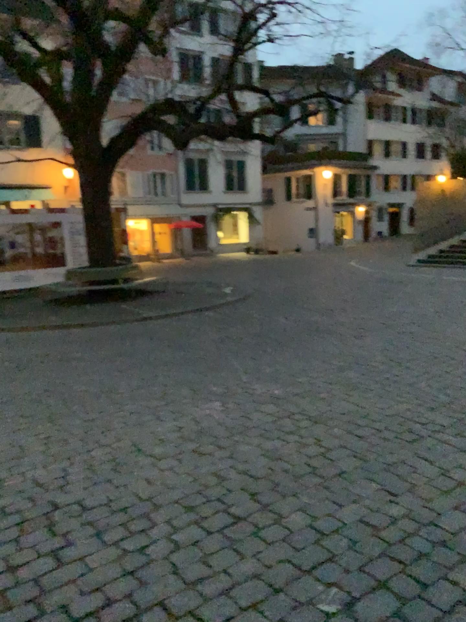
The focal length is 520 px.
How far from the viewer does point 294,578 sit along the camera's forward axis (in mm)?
2061

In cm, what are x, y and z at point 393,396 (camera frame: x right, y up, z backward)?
(131, -74, -420)

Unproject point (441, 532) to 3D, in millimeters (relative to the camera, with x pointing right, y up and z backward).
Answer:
(937, -1017, -2316)

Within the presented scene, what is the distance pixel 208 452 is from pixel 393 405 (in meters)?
1.55

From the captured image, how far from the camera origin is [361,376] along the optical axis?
4.80m

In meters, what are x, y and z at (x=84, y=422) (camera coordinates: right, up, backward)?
(-1.13, -0.91, -3.99)

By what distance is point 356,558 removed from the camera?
7.05 ft

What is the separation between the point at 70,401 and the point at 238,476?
221cm

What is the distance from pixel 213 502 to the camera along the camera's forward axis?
104 inches

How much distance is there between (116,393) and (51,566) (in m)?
2.54

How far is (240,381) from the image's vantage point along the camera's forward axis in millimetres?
4926

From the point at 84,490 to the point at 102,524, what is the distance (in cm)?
40

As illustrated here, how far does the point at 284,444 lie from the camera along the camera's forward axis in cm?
335

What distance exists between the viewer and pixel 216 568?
2.14m

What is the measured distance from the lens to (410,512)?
2475 mm

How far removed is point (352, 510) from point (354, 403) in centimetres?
163

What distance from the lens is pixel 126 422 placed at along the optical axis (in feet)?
12.9
